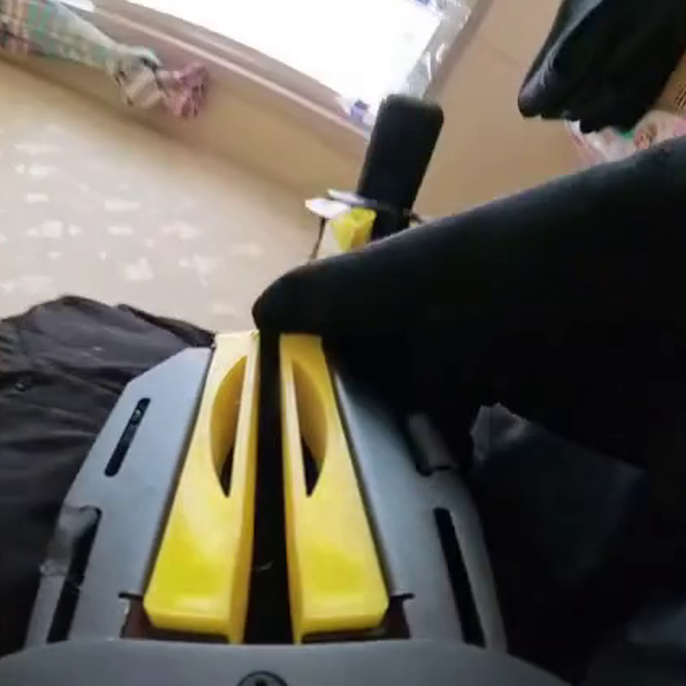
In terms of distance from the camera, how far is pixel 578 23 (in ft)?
1.969

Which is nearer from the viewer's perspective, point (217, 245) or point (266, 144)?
point (217, 245)

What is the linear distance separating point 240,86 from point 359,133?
1.654 ft

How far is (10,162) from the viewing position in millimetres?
1025

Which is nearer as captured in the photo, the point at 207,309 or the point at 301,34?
the point at 207,309

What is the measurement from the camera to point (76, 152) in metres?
1.232

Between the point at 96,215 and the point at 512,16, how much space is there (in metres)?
1.476

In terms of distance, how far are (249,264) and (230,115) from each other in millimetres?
806

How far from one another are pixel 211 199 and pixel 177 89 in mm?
524

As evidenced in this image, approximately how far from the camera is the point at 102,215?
1073 millimetres

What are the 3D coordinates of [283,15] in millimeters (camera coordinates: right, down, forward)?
(-190, -1349, 1580)

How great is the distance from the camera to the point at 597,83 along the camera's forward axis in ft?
2.093

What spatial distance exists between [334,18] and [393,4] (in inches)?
9.70

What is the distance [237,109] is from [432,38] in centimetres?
80.7

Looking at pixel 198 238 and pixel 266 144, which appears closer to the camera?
pixel 198 238

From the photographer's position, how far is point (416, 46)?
1.546 metres

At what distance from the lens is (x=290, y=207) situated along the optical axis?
167.8 centimetres

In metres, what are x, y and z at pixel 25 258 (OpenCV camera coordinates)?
(-0.688, -0.192, 0.819)

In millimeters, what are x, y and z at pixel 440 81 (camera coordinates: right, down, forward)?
(374, -909, 1449)

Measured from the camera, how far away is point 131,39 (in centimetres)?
152.0

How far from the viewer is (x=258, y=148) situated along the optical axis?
66.93 inches
